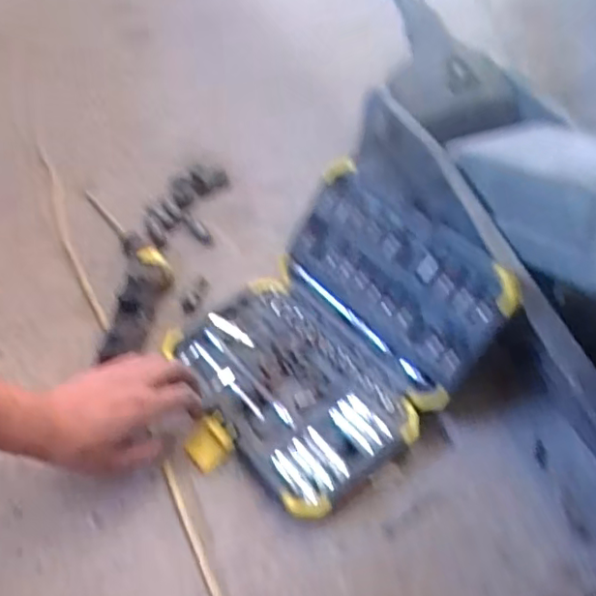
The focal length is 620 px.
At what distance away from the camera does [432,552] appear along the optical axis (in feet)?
1.739

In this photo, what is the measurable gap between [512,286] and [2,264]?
0.617 m

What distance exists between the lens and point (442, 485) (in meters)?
0.569

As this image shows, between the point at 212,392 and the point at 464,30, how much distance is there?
0.966 metres

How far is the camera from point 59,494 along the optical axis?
57.9 centimetres

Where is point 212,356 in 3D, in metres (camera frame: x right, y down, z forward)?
(-0.089, 0.061, 0.647)

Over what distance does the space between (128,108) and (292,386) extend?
27.07 inches

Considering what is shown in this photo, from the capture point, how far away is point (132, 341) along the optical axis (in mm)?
656

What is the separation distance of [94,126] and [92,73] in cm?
9.0

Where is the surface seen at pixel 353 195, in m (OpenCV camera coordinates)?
(0.058, -0.107, 0.651)

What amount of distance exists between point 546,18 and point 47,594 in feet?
4.454

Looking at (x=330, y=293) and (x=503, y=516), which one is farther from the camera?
(x=330, y=293)

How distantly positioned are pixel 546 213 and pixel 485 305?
98 mm

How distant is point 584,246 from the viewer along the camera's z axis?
526 mm

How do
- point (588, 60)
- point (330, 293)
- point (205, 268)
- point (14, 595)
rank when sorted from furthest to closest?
point (588, 60), point (205, 268), point (330, 293), point (14, 595)

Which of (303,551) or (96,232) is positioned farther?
(96,232)

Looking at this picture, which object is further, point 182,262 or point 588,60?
point 588,60

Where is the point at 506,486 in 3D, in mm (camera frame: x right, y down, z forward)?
(188, 169, 561)

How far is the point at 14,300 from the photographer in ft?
2.466

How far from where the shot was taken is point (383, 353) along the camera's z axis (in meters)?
0.625

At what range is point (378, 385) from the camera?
2.004 ft

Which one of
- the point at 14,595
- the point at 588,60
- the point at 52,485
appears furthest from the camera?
the point at 588,60

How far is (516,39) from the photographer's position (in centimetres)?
129.6
